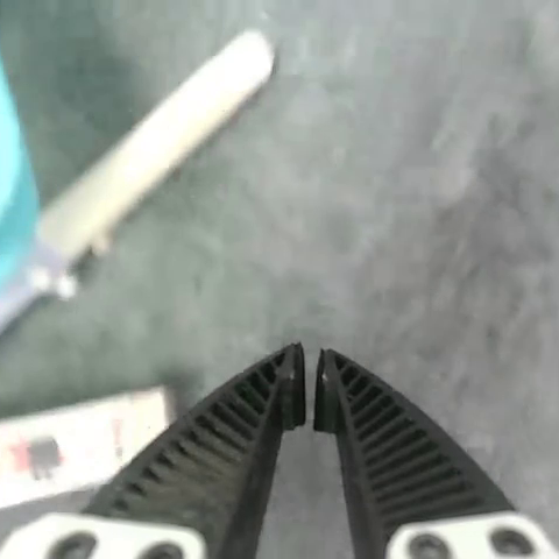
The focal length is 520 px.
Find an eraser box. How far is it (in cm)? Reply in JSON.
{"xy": [57, 448], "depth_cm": 11.1}
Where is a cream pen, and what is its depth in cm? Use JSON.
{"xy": [155, 133], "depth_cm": 13.0}
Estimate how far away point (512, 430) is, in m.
0.144
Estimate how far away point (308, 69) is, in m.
0.141
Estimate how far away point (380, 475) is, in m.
0.090
